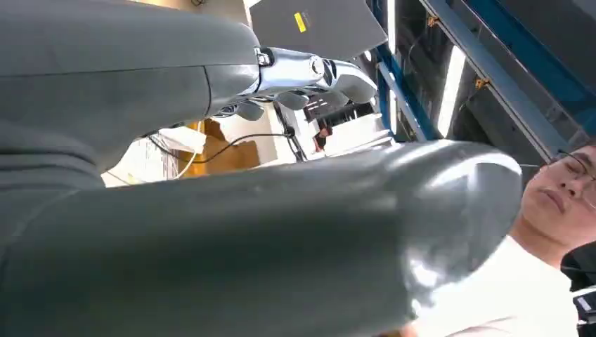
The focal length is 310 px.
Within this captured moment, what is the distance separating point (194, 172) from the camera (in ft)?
2.260
